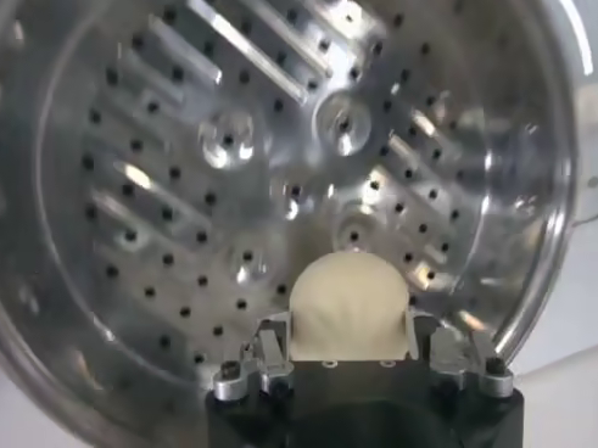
(1) Find the depth of the tray at (230, 158). No need to be exact. Write numbers in words.
Solution: twenty-four centimetres
(2) Estimate how far from the lens pixel (82, 40) is. No need to be exact. Write numbers in words.
Solution: twenty-one centimetres
(3) Camera-to-pixel (210, 224) range? No need to be exact. Write numbers in words.
Solution: twenty-five centimetres
(4) Say how far the tray at (230, 158) is from pixel (210, 224). No need to be exact. Write numbers in words.
Solution: four centimetres
(5) Give the 3D distance separating pixel (356, 99) and pixel (210, 33). No need to be exact. Write numbers in words.
Solution: nine centimetres
(6) Tell me the distance from the viewpoint to pixel (255, 107). No need to be exact. Write numbers in words.
Solution: twenty-four centimetres
(7) Say the depth of pixel (356, 99). No need to be exact. Write numbers in words.
Solution: twenty-five centimetres
(8) Could you estimate how far pixel (210, 33) is from the camera? No need to be exact. Write numbers in words.
Solution: twenty-three centimetres
